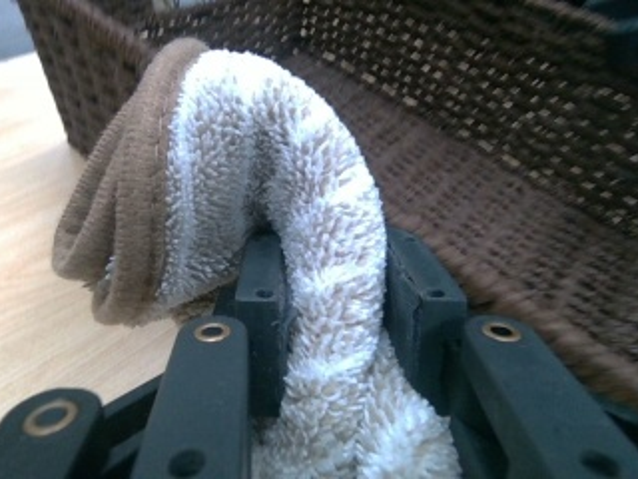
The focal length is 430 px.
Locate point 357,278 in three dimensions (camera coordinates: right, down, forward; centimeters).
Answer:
(0.7, 0.8, 8.5)

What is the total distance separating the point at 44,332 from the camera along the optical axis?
0.207 meters

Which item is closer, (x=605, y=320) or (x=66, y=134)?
(x=605, y=320)

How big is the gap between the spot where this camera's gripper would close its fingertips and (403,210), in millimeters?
205

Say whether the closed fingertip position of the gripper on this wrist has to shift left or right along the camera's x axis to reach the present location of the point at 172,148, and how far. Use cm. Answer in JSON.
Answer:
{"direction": "left", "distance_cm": 3.0}

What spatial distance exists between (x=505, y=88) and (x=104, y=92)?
28.4 centimetres

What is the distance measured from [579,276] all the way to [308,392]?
272 mm

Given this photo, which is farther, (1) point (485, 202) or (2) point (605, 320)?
(1) point (485, 202)

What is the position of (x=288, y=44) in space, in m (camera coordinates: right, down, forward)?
(-0.030, -0.186, 0.412)

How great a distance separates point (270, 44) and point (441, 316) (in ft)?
1.230

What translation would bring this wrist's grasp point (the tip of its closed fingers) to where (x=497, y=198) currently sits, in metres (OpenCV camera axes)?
(0.132, -0.038, 0.220)

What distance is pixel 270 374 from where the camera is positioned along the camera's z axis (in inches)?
3.05

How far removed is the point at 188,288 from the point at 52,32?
234 mm

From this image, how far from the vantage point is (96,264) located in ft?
0.331

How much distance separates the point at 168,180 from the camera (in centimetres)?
8.4

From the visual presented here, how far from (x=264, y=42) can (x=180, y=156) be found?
0.343 metres

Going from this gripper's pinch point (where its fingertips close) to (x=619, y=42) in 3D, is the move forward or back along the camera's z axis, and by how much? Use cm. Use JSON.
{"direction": "forward", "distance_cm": 14.8}

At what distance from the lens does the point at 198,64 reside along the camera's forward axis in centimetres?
8.6

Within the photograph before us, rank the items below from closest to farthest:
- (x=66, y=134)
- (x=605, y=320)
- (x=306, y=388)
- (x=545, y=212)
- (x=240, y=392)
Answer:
(x=240, y=392)
(x=306, y=388)
(x=605, y=320)
(x=66, y=134)
(x=545, y=212)

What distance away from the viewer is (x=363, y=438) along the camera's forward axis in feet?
0.262

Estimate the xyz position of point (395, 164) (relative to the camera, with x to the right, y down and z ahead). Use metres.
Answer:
(0.059, -0.058, 0.341)

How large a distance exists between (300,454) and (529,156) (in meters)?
0.336

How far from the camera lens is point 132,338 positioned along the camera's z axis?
0.213 m

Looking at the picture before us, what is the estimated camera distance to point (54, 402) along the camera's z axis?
0.060 metres

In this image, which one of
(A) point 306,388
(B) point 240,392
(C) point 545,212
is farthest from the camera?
(C) point 545,212

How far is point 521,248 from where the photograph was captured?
0.989ft

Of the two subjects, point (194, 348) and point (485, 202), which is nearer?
point (194, 348)
